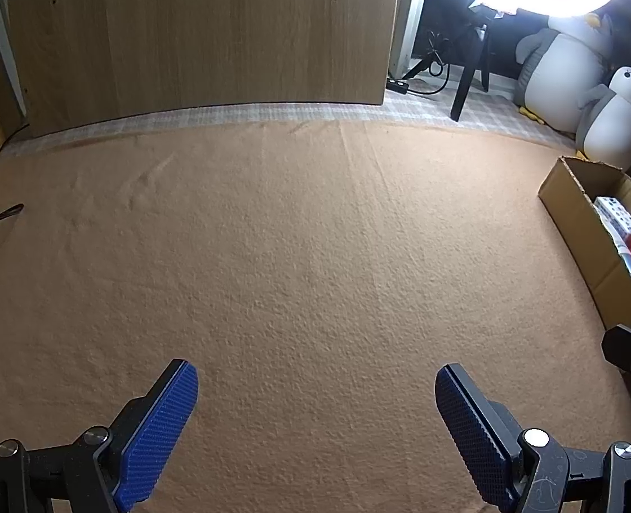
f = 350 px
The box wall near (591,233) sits 286 millimetres from the camera.
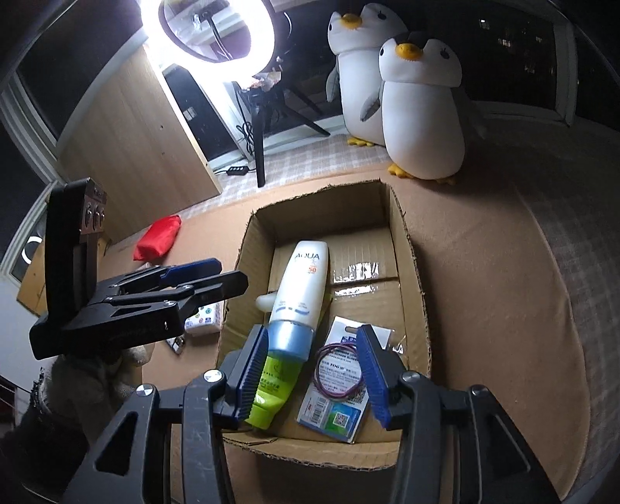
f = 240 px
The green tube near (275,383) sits 204 millimetres from the camera.
